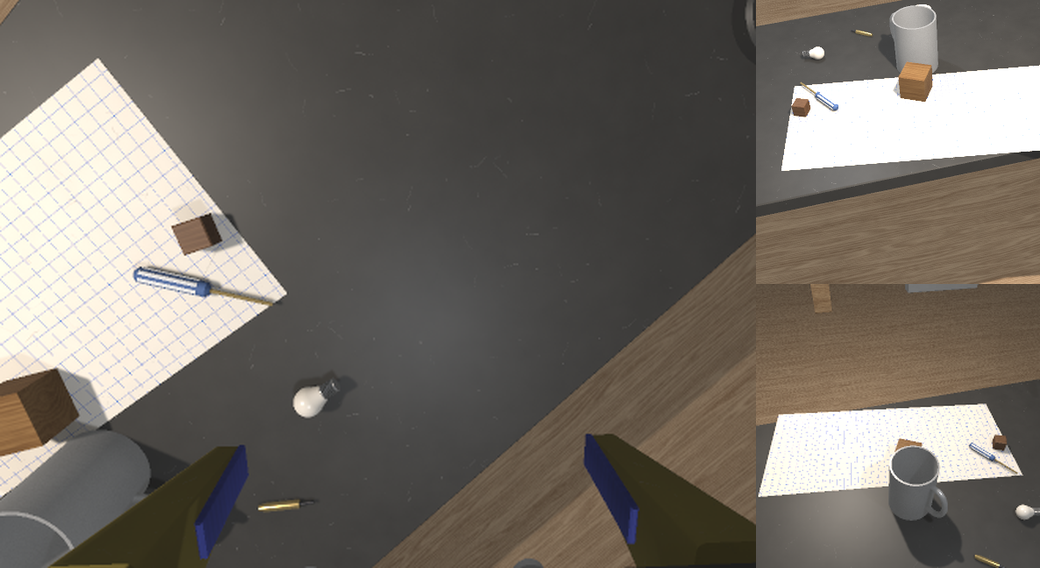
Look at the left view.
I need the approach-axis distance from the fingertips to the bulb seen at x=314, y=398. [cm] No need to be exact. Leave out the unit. 29
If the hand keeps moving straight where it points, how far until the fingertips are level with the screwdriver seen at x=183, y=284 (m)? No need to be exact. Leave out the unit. 0.30
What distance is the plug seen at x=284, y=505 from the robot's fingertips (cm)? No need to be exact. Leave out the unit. 41
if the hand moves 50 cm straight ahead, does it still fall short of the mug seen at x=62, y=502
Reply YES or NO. NO
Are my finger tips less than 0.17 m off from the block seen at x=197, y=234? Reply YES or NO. NO
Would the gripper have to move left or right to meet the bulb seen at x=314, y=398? left
